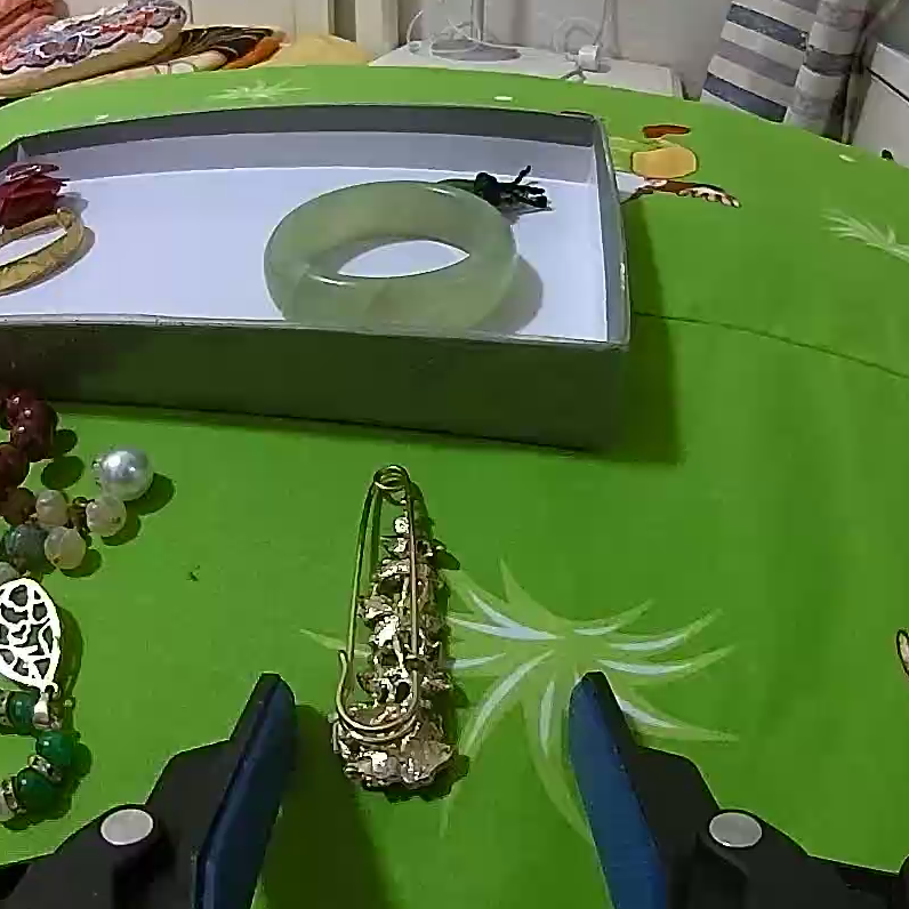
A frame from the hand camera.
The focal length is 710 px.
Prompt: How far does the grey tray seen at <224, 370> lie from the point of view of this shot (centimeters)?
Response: 16.8 centimeters

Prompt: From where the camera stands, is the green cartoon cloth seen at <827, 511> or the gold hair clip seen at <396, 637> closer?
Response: the gold hair clip

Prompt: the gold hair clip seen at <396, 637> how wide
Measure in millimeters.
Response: 20 millimeters

